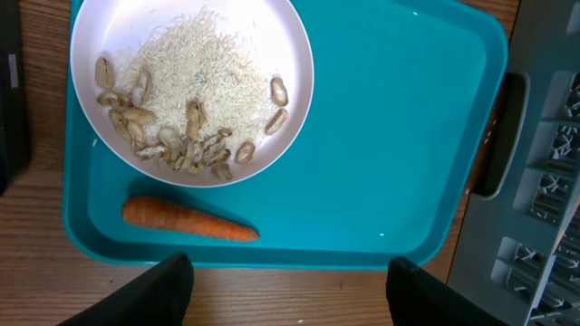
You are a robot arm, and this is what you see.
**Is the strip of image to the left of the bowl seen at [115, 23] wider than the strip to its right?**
no

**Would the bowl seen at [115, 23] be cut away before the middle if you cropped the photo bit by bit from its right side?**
no

